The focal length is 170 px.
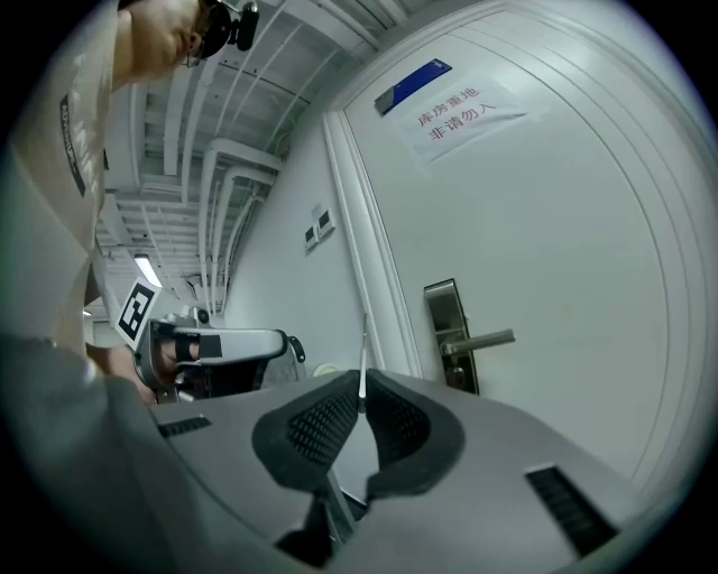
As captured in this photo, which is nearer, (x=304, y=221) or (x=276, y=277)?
(x=304, y=221)

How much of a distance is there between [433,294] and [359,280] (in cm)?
20.3

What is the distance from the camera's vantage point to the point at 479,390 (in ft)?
0.918

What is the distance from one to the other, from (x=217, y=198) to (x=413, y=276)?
5.694 ft

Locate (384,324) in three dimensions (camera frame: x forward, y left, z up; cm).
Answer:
(42.9, -6.0, -9.9)

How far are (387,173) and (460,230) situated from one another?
276mm

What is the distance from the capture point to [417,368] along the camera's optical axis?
38.2 centimetres

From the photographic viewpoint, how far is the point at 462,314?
1.021ft

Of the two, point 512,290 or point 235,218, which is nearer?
point 512,290

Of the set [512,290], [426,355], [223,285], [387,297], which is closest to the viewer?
[512,290]

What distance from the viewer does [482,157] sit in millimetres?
265

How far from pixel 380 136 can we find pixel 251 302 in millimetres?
1677

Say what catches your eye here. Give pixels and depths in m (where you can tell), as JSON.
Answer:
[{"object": "plate", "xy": [447, 320], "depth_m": 0.331}, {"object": "lever", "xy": [482, 341], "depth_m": 0.240}, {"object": "key", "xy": [362, 358]}, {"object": "paper notice", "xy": [454, 112]}]

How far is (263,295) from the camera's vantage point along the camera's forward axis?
1.211 m

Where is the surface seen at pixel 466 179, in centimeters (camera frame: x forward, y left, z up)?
(29.8, -22.9, 23.2)

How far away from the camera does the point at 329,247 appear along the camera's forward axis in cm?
61.1

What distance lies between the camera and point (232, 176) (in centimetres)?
92.4

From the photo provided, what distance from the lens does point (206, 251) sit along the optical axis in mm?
1756
